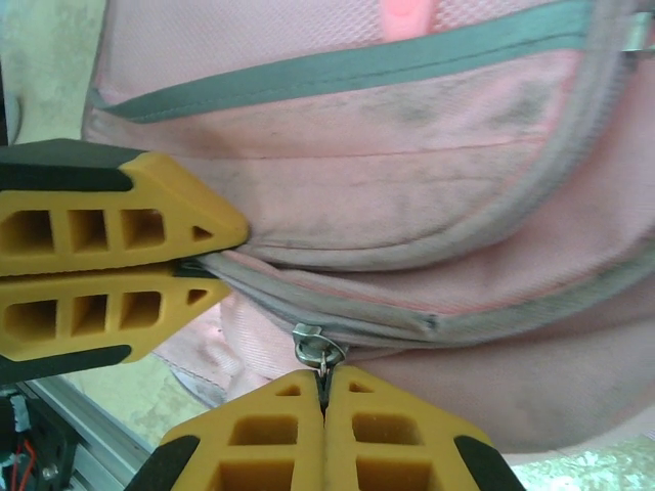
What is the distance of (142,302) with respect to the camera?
10.4 centimetres

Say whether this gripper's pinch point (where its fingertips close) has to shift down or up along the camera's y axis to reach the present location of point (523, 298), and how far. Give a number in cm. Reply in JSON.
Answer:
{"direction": "up", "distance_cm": 2.3}

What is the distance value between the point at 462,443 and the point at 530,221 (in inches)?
2.32

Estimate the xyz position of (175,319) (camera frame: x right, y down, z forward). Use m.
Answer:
(-0.040, 0.019, 0.103)

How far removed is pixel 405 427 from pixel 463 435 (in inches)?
0.44

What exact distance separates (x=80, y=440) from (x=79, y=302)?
0.352 meters

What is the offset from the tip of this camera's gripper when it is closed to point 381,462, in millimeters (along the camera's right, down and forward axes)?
(7, -3, -34)

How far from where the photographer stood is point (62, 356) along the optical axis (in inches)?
3.57

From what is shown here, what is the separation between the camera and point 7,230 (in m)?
0.080

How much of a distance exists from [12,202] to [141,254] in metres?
0.026

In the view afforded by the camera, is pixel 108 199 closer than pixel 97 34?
Yes

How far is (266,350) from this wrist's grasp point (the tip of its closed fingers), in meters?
0.026

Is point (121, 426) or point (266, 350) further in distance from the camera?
point (121, 426)

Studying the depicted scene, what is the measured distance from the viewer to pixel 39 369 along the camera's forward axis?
89mm

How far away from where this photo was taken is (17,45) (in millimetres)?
486

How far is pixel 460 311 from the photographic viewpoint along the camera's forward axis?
0.320 feet

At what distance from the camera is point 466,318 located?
0.097 m

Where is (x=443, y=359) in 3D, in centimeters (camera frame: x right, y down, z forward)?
(2.9, 2.9, 10.1)

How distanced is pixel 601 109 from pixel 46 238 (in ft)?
0.412

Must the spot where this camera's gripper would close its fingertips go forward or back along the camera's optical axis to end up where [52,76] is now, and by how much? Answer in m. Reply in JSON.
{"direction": "forward", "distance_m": 0.338}

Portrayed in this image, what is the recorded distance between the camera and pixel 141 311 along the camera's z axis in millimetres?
102

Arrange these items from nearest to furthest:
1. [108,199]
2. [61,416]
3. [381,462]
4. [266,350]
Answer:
[381,462], [108,199], [266,350], [61,416]

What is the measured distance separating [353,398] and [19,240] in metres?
0.075

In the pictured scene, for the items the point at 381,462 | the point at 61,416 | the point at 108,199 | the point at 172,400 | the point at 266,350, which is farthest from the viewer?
the point at 61,416

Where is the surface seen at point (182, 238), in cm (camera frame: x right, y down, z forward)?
(-3.5, -0.1, 9.6)

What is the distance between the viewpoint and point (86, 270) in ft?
0.299

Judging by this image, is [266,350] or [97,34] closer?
[266,350]
